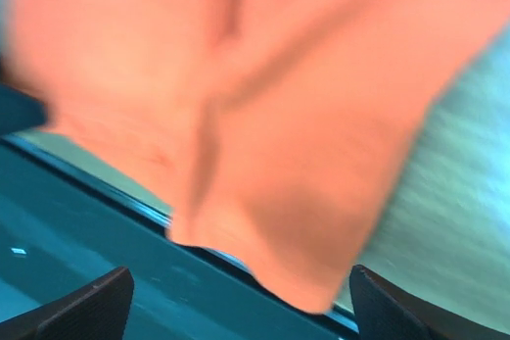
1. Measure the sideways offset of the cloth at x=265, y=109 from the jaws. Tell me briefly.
Something like 11 millimetres to the right.
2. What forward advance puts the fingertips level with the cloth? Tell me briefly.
Approx. 63 millimetres.
